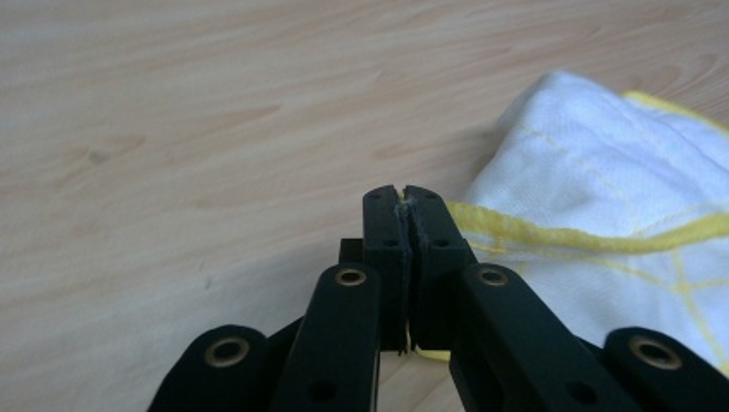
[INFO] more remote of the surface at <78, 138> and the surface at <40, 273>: the surface at <78, 138>
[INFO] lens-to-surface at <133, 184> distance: 0.174 m
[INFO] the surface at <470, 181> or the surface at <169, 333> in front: the surface at <169, 333>
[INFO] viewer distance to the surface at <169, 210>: 0.168 m
